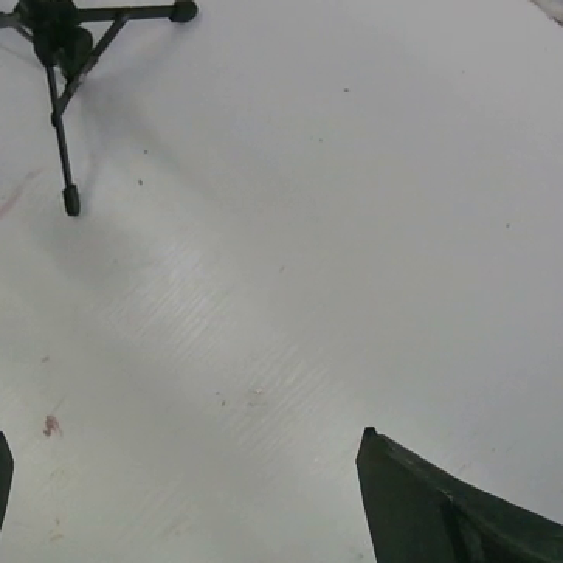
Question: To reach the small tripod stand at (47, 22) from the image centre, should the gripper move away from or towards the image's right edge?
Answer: away from

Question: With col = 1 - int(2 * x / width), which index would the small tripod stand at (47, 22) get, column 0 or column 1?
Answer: column 1

